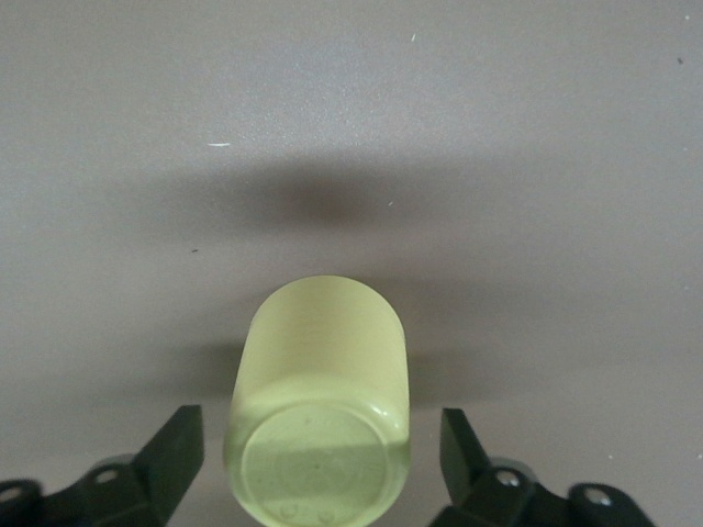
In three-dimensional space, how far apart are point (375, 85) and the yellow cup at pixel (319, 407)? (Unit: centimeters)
13.2 cm

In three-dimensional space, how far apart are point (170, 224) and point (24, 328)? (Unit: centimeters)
8.7 cm

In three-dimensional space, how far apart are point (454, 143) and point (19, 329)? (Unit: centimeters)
21.8 cm

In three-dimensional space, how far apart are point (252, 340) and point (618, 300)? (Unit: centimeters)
17.3 cm

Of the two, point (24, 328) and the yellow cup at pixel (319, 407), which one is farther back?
It would be point (24, 328).

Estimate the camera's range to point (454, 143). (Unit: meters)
0.186 m from the camera.

